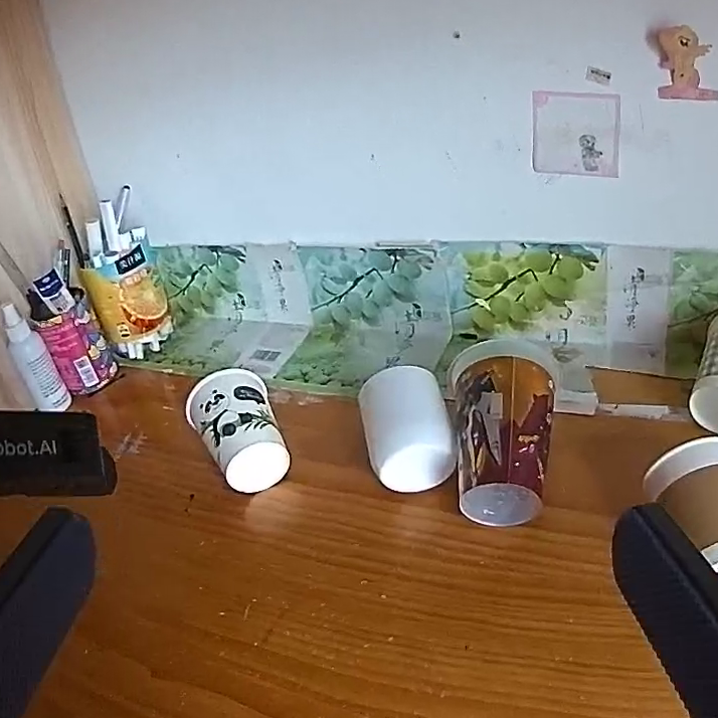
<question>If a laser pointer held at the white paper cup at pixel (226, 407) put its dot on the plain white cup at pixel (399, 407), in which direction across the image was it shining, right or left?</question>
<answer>right</answer>
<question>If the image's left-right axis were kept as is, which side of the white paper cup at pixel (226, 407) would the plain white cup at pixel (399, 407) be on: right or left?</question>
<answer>right</answer>
